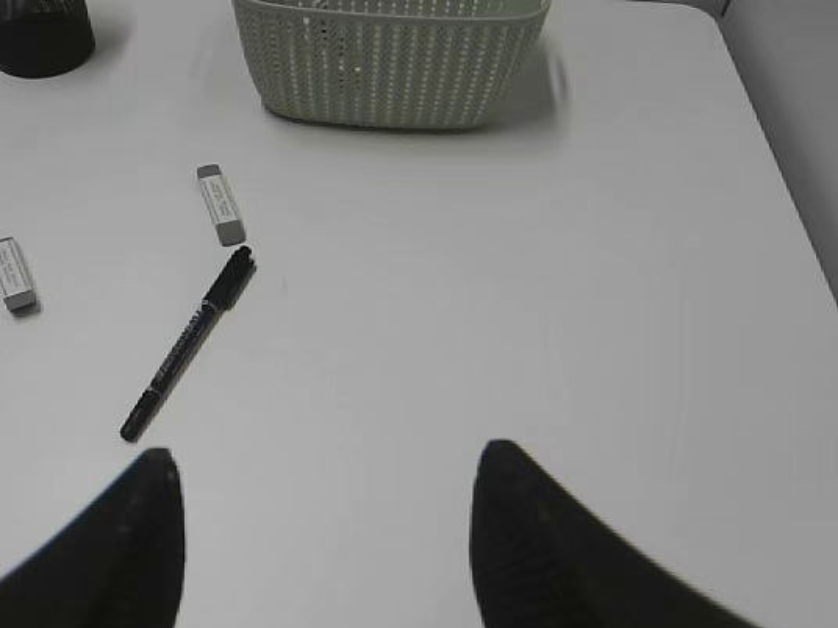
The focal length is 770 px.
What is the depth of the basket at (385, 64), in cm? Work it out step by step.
Actual size ≈ 17.1 cm
Edge pixels: (247, 65), (521, 65)
Apparent size = 521 - 247 = 274 px
Distance = focal length · actual size / apparent size = 770 · 17.1 / 274 = 48.1 cm
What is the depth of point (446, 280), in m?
0.43
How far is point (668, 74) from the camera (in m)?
0.56
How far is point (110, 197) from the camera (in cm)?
46.8
